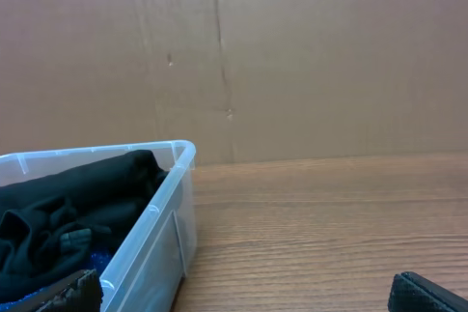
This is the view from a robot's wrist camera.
Sideways adjustment for the black cloth at (23, 230)?
(1) right by 15.0 centimeters (2) left by 15.0 centimeters
2
Along the approach direction, how far is the black cloth at (23, 230) past the fingertips?
(1) 100.9 centimeters (2) 46.8 centimeters (3) 10.1 centimeters (4) 21.7 centimeters
3
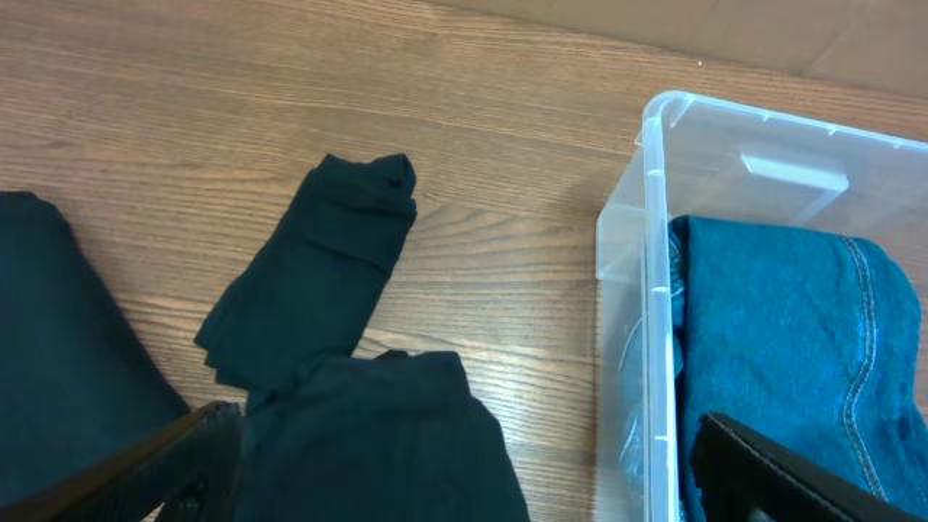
Sideways adjustment for the blue garment at (798, 325)?
(1) left by 24.4 centimeters (2) right by 24.4 centimeters
2
Along the approach direction, how far is the black cloth at (89, 399) past the fingertips?
(1) 24.0 centimeters (2) 14.4 centimeters (3) 8.7 centimeters (4) 39.9 centimeters
2
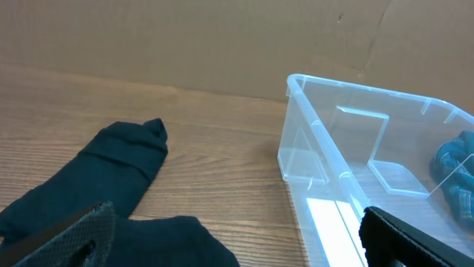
Sideways adjustment for the black cloth at (109, 174)?
(1) left by 13.9 centimeters (2) right by 13.9 centimeters
1
Along the approach direction, how far is the black cloth at (109, 174) past the fingertips?
(1) 27.8 centimeters (2) 48.8 centimeters (3) 15.8 centimeters (4) 9.0 centimeters
3
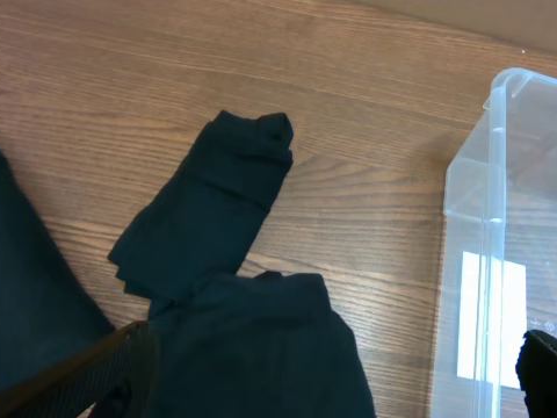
Sideways adjustment for the black cloth at (35, 319)?
(1) right by 22.0 centimeters (2) left by 22.0 centimeters
2
Along the approach direction, how far is the black cloth at (35, 319) past the fingertips?
(1) 8.5 centimeters (2) 22.5 centimeters (3) 13.8 centimeters (4) 36.6 centimeters
3
